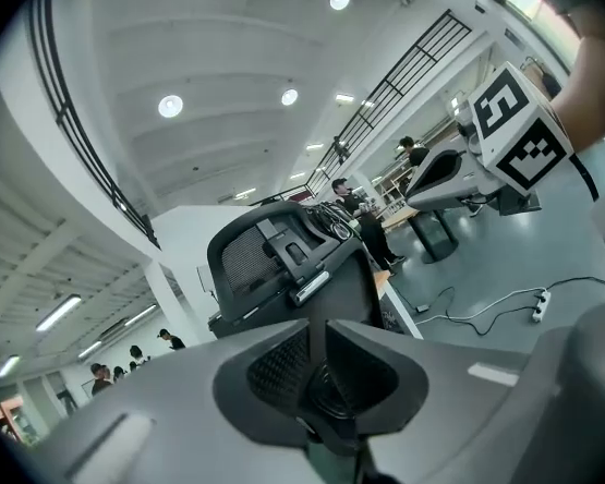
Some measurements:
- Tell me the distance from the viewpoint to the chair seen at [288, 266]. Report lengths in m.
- Estimated at 0.293 meters.
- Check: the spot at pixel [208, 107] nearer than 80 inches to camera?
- No
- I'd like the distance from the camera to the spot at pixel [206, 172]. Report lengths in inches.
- About 227.2 inches.
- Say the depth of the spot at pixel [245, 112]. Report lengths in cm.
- That's 453.9 centimeters.
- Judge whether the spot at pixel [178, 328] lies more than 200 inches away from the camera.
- No
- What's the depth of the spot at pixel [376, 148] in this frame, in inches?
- It's 158.4 inches away.
